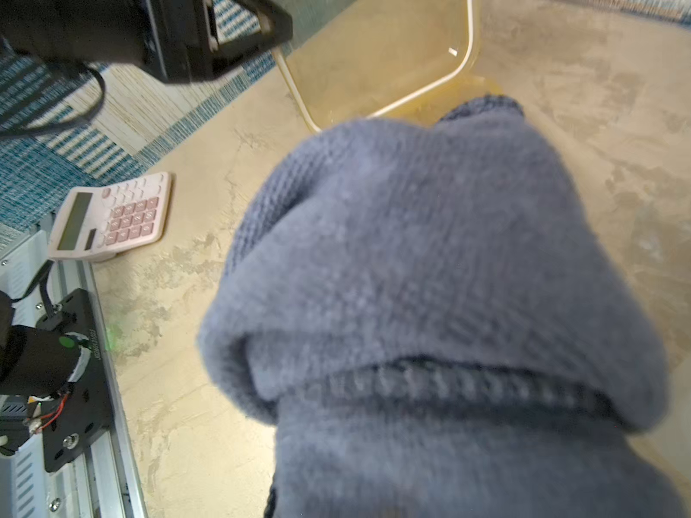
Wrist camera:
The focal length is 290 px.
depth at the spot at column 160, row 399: 31.7 centimetres
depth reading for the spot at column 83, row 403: 33.5 centimetres
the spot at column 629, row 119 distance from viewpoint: 26.9 centimetres
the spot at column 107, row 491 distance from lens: 29.5 centimetres
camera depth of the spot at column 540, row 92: 31.8 centimetres
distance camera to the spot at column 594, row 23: 33.3 centimetres
